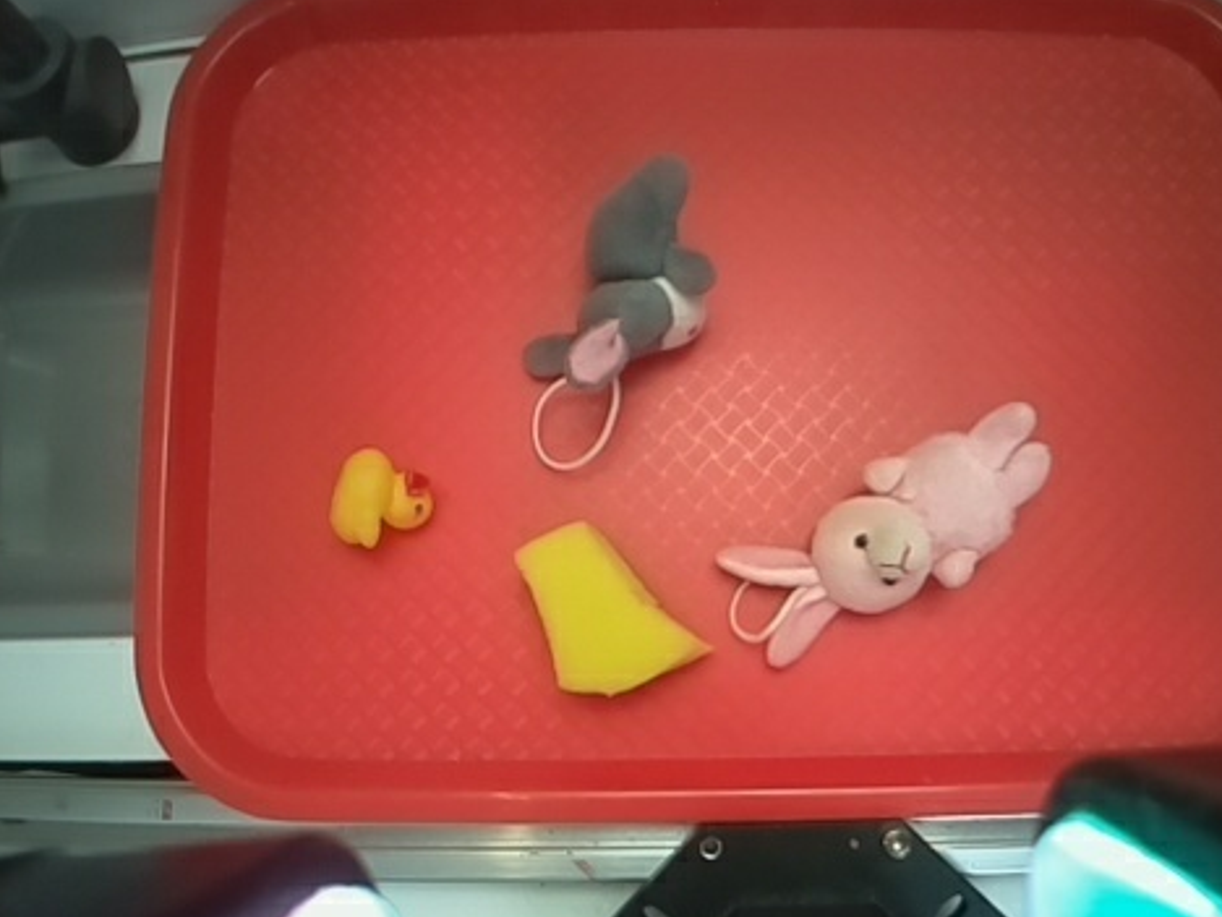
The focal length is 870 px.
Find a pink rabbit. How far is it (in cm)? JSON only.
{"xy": [904, 529], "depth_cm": 25.6}
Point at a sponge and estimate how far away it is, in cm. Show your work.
Location: (601, 610)
Opposite edges: (567, 526), (642, 684)
Size in pixels = √((642 - 567)² + (684 - 526)²) = 175 px
Actual size ≈ 5.3 cm
Depth = focal length × actual size / size in pixels = 870 × 5.3 / 175 = 26.3 cm
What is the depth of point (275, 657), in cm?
28.3
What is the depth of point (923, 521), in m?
0.257
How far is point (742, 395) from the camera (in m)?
0.294
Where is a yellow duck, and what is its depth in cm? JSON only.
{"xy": [379, 497], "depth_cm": 26.8}
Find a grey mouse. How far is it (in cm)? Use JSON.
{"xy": [630, 286], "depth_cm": 26.0}
